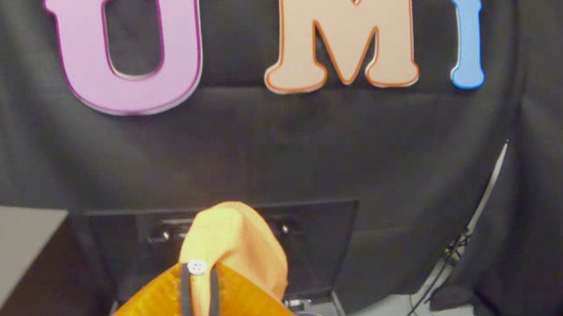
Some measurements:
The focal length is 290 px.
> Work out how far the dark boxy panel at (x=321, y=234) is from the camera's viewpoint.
About 38.5 cm.
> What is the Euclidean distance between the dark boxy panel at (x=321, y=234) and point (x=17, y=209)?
About 40.9 cm.
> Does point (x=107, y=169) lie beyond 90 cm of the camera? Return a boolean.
False
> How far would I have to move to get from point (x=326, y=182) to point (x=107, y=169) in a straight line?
About 45.0 cm.
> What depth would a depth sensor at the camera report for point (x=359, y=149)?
About 59.9 cm.
